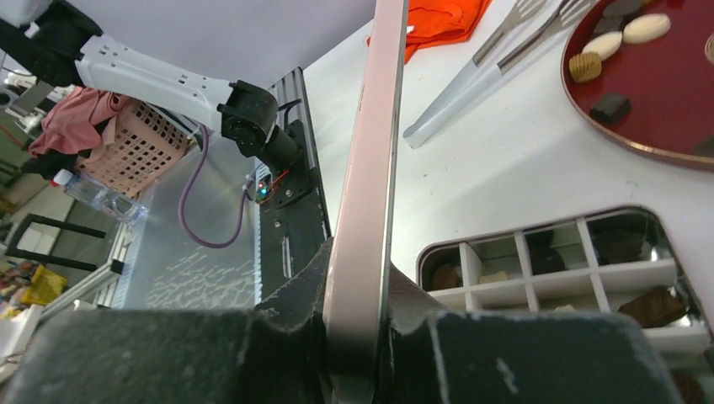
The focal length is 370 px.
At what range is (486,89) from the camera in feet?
1.55

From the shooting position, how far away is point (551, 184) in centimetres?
35.7

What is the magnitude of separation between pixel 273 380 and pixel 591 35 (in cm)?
50.8

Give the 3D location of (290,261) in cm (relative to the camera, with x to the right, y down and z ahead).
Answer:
(-8.7, 7.9, 49.5)

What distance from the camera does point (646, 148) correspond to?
0.992 feet

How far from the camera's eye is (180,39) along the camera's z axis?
2.445 ft

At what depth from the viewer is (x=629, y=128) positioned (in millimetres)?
338

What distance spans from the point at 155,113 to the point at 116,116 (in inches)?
3.86

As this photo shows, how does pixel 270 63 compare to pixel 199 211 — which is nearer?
pixel 199 211

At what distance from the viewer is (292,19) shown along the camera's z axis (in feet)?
2.49

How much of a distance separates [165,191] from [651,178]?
0.90m

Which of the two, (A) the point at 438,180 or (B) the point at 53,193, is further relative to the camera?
(B) the point at 53,193

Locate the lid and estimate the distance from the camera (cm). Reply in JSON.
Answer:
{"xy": [375, 168], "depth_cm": 8.7}

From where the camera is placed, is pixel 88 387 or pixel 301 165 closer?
pixel 88 387

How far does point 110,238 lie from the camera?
0.91m

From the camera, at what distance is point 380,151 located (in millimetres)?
90

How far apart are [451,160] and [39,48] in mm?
529

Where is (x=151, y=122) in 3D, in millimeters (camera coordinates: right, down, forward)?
(-476, -190, 848)
